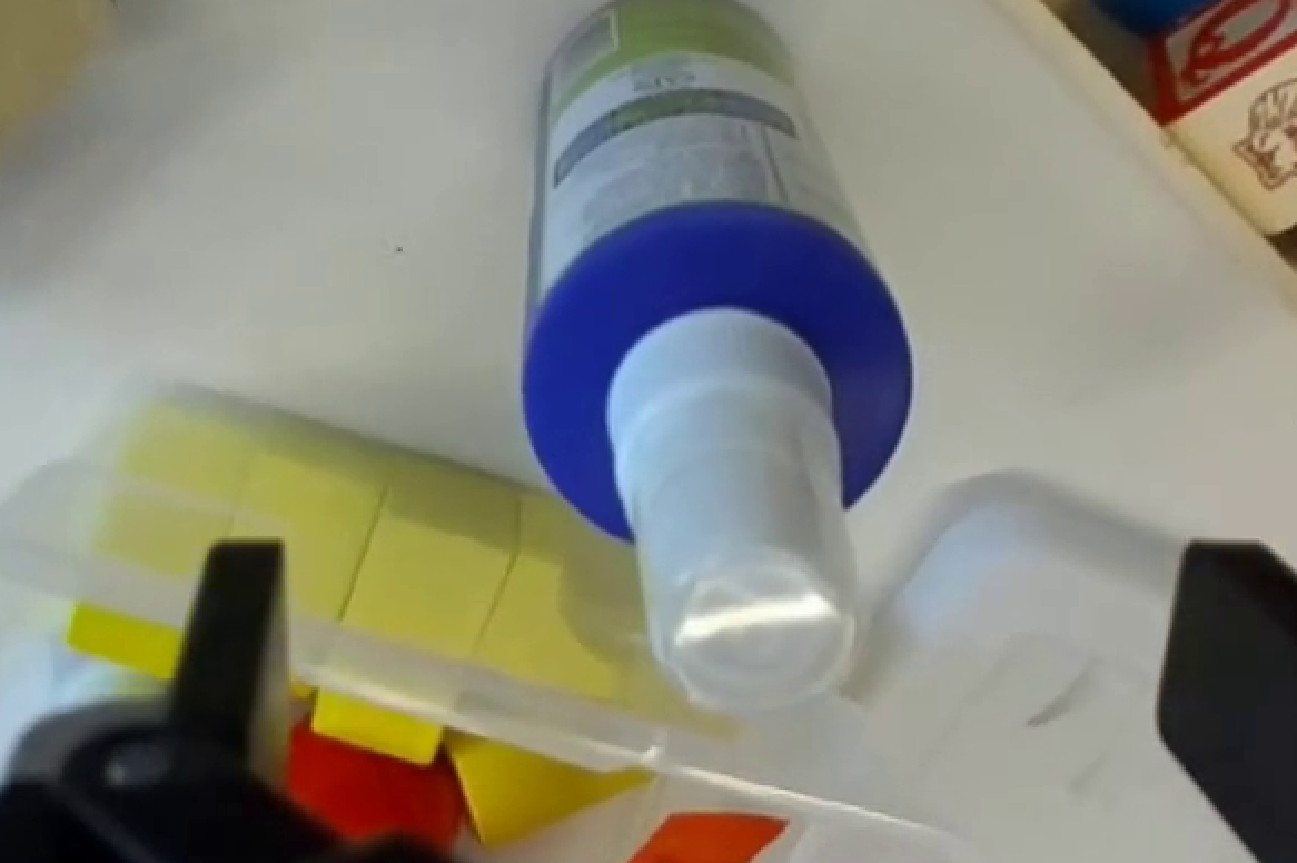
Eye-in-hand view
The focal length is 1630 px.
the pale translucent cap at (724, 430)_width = 2 cm
